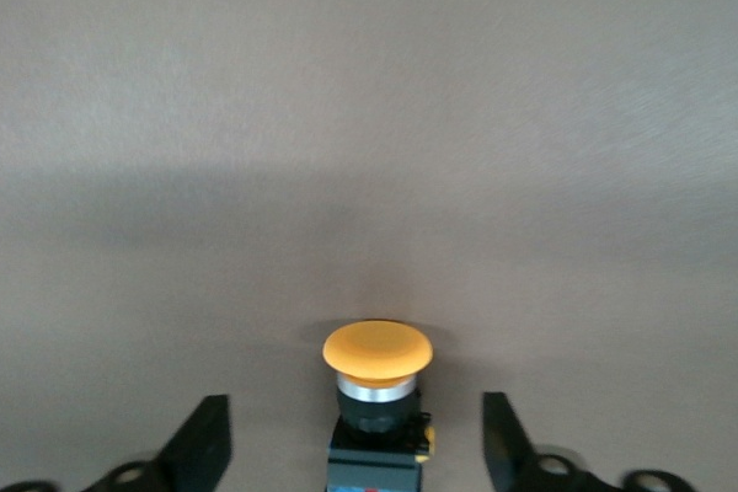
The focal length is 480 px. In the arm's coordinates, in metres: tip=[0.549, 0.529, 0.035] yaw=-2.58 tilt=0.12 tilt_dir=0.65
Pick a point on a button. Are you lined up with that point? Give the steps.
Button: at (376, 408)
Going straight down, the gripper lands at: (358, 402)
Gap right in the image ≈ 0.006 m
Gap up in the image ≈ -0.003 m
Image right, in the arm's axes = (cos(yaw), sin(yaw)) = (cos(-2.58), sin(-2.58)) = (-0.846, -0.533)
Image up, in the arm's axes = (-sin(yaw), cos(yaw)) = (0.533, -0.846)
Move = gap right * image right + gap up * image up = 0.006 * (-0.846, -0.533) + (-0.003) * (0.533, -0.846) = (-0.007, -0.001) m
Goal = tip + move = (0.549, 0.529) + (-0.007, -0.001) = (0.542, 0.528) m
Distance to move = sqrt((-0.007)^2 + (-0.001)^2) = 0.007 m
Lined up (within 0.02 m)? 0.007 < 0.02, so yes
